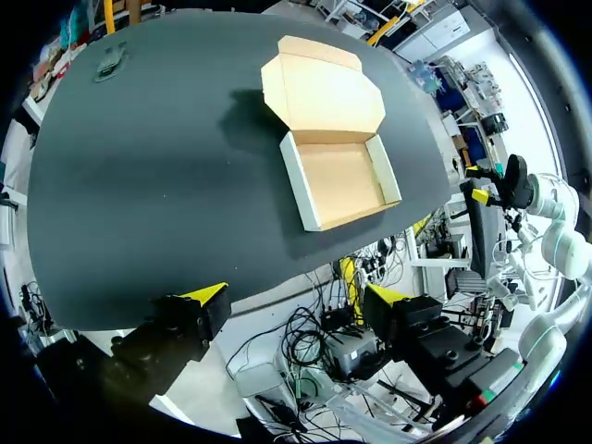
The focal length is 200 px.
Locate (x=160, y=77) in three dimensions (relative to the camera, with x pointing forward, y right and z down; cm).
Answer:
(21.2, -24.2, -24.7)

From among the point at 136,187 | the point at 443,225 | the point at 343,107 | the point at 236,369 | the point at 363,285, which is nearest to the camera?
the point at 136,187

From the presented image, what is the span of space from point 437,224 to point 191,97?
90.65 inches

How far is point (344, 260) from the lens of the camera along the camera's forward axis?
1.157 meters

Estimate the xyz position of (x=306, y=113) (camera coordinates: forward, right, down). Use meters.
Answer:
(0.259, 0.013, -0.153)

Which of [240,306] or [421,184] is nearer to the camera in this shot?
[421,184]

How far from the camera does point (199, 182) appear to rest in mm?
234

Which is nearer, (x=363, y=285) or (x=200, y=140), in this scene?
(x=200, y=140)

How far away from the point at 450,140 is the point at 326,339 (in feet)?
13.059

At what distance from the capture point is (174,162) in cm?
22.1

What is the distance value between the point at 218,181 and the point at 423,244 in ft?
6.020

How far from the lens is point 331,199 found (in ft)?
1.024

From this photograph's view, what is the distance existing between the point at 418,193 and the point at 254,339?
3.137ft

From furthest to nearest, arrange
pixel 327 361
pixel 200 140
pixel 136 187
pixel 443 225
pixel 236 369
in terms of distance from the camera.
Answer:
pixel 443 225
pixel 327 361
pixel 236 369
pixel 200 140
pixel 136 187

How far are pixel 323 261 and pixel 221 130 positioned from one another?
0.828ft

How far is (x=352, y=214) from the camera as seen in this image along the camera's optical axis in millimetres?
327

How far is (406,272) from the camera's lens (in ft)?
4.939

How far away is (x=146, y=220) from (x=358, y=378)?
1023 mm

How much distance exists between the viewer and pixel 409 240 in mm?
1515

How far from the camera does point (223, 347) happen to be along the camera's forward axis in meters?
0.775

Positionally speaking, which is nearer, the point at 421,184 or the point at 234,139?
the point at 234,139

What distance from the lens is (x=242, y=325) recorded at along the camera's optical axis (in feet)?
2.724

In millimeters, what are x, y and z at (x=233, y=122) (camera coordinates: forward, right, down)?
(263, -98, -145)
